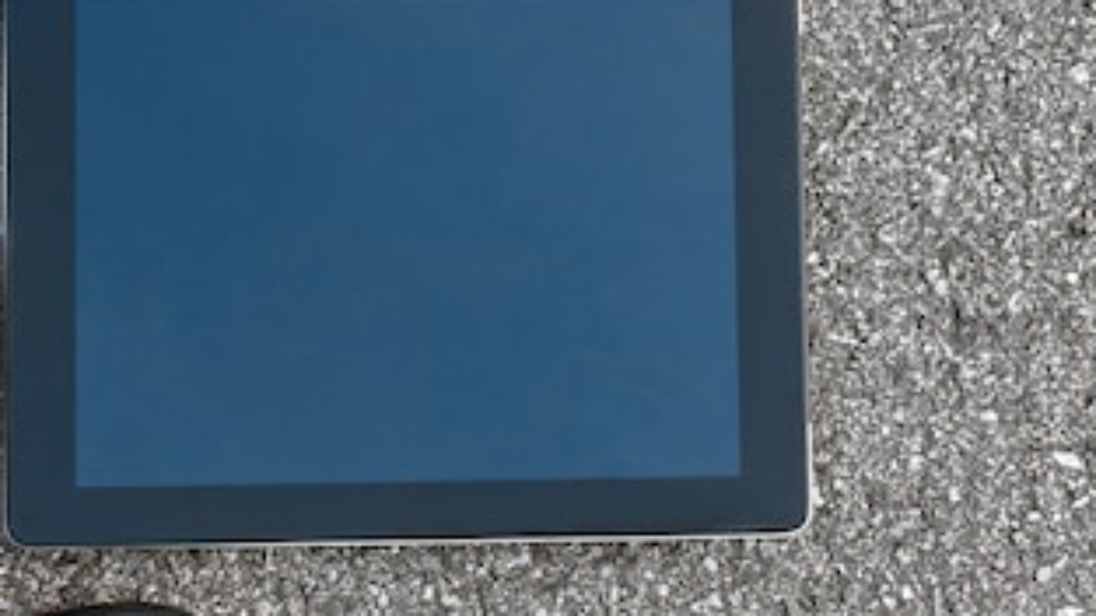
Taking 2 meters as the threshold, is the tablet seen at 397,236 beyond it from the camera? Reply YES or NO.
NO
